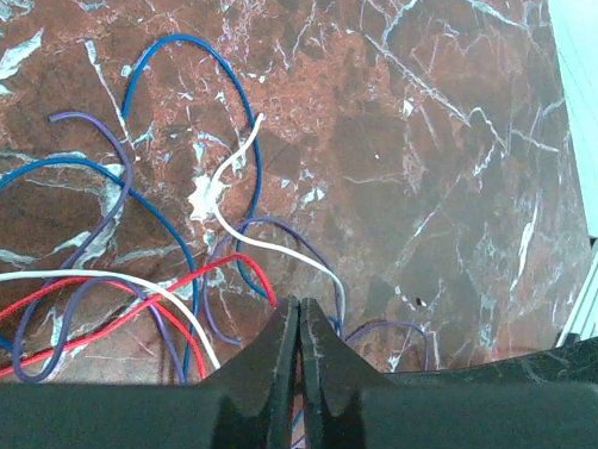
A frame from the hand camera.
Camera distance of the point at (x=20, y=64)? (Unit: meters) Approximately 0.147 m
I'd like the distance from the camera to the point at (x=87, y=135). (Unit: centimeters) Approximately 16.1 cm
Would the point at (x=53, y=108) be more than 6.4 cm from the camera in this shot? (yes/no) Yes
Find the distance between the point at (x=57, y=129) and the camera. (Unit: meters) Approximately 0.154 m
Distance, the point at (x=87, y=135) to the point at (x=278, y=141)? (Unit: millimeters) Approximately 89 mm
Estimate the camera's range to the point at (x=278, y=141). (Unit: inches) Approximately 8.8 in
